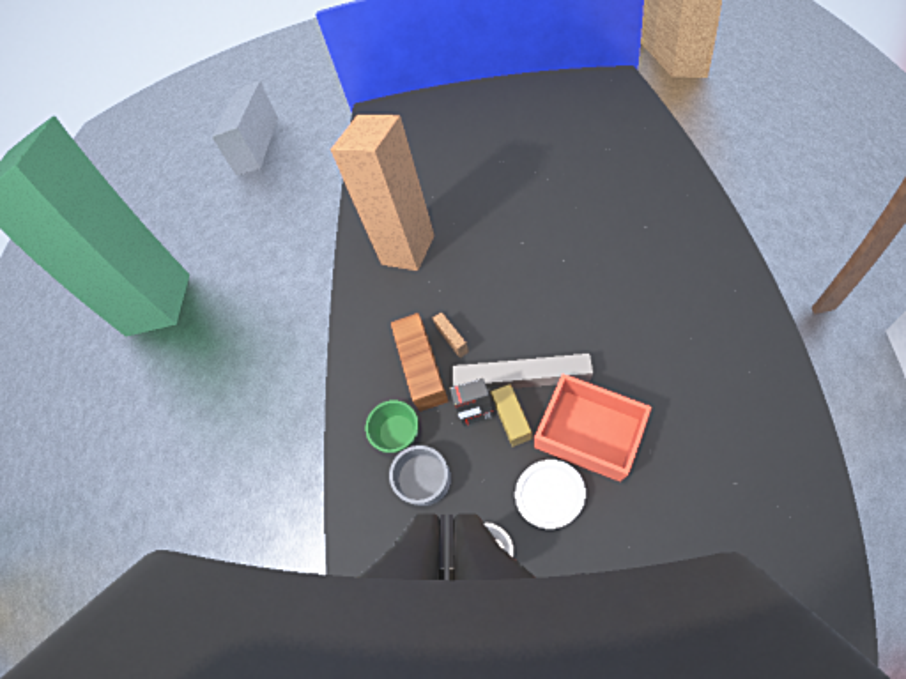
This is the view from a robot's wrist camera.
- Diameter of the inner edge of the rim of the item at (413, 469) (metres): 0.055
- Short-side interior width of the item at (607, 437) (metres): 0.067
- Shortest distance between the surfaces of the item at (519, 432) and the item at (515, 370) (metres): 0.006
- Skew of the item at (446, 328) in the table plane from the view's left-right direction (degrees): 56
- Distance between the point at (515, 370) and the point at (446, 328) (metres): 0.097
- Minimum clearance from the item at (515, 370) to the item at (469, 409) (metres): 0.013
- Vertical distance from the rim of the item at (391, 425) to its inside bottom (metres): 0.022
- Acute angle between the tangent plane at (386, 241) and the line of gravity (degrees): 0
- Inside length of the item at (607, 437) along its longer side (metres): 0.092
